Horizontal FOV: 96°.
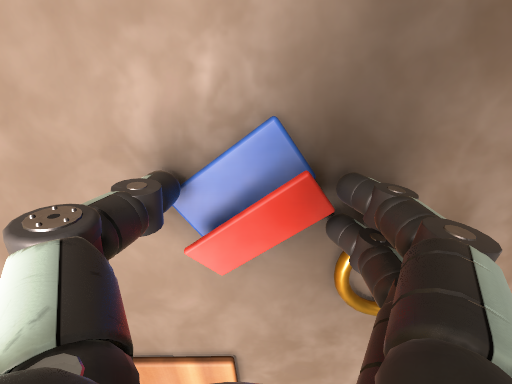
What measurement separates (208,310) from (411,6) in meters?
0.260

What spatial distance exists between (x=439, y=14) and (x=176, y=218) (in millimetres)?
202

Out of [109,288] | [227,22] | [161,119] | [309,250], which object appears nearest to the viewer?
[109,288]

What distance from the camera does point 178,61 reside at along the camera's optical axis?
0.134 meters

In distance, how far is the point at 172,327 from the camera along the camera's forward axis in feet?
0.741

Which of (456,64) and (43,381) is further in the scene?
(456,64)

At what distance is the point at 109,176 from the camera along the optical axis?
16.4cm

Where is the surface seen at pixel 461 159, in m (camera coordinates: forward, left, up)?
(0.151, -0.135, 0.021)

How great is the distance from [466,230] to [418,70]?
0.097 meters

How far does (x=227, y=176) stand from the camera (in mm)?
152

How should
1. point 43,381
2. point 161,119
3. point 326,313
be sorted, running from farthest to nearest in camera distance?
point 326,313 > point 161,119 > point 43,381

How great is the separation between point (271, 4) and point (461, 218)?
0.191 metres

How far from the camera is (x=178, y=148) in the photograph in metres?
0.154

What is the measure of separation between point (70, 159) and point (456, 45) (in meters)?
0.248

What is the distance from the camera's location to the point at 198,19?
12.5 cm

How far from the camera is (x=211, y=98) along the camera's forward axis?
141 millimetres

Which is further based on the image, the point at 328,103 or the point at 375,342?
the point at 328,103

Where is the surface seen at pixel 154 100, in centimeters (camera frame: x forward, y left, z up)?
(14.2, 6.3, 5.7)

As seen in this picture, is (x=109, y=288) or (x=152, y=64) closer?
(x=109, y=288)

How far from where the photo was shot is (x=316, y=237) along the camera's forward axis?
0.179 meters

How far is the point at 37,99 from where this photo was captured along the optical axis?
145mm

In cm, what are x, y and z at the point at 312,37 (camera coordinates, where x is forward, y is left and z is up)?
(12.7, -3.1, 8.5)
